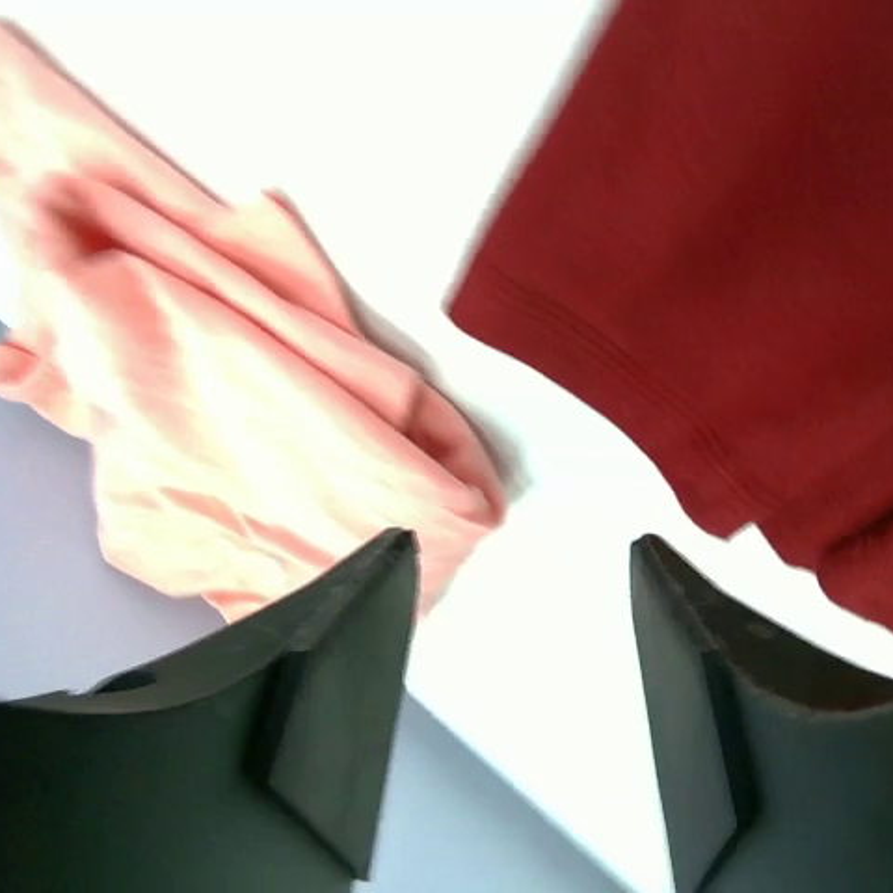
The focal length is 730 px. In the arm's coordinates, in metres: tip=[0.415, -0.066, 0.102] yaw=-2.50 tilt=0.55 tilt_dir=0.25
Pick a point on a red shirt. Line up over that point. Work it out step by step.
Red shirt: pixel (817, 240)
Where the gripper would land: (672, 347)
Offset right in the image ≈ 0.032 m
Offset up in the image ≈ 0.036 m
Image right, in the arm's axes = (cos(yaw), sin(yaw)) = (cos(-2.50), sin(-2.50)) = (-0.801, -0.598)
Image up, in the arm's axes = (-sin(yaw), cos(yaw)) = (0.598, -0.801)
Move = offset right × image right + offset up × image up = 0.032 × (-0.801, -0.598) + 0.036 × (0.598, -0.801) = (-0.004, -0.048) m
Target = tip + move = (0.415, -0.066) + (-0.004, -0.048) = (0.411, -0.114) m
Distance to move = √((-0.004)² + (-0.048)²) = 0.048 m
Lined up already (within 0.02 m)? 0.048 ≥ 0.02, so no
